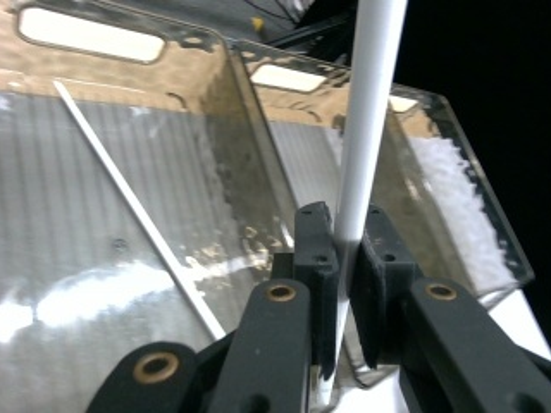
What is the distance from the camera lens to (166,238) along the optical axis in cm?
26.8

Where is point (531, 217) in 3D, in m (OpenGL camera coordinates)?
(0.749, -0.033, -1.032)

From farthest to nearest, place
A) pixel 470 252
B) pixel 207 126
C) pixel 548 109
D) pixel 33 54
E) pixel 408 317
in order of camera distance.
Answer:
pixel 548 109 → pixel 470 252 → pixel 207 126 → pixel 33 54 → pixel 408 317

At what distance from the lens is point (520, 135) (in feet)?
3.395

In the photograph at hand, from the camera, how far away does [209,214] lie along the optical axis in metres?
0.295

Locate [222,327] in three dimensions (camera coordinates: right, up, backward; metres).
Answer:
(-0.036, -0.085, -0.263)

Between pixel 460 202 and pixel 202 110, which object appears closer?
pixel 202 110

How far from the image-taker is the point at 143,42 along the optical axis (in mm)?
264

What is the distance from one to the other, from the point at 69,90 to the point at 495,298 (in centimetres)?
42.4

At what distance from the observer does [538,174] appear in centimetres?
101.2

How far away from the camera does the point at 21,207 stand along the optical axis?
8.93 inches

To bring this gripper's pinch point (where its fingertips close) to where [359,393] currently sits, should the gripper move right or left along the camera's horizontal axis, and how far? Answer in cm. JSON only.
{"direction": "right", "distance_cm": 5.2}

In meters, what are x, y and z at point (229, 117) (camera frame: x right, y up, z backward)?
(-0.033, 0.066, -0.280)

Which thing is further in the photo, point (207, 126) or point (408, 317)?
point (207, 126)

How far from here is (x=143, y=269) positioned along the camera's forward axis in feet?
0.822

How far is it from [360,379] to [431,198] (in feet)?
0.664

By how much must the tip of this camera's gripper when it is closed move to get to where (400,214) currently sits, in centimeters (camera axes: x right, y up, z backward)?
(10.3, 0.0, -24.4)

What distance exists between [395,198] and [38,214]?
0.943 feet

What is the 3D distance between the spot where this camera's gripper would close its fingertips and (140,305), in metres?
0.173

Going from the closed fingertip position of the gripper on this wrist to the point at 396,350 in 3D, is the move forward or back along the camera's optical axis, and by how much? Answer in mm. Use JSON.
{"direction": "back", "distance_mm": 34}

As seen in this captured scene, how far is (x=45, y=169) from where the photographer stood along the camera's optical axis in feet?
0.797

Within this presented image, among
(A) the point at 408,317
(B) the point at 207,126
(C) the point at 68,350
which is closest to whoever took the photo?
(A) the point at 408,317

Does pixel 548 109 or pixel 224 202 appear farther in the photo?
pixel 548 109

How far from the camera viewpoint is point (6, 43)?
0.239 m

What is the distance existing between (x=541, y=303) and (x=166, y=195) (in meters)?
1.176

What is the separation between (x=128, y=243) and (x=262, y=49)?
18.3 cm

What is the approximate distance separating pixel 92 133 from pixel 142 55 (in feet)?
0.215
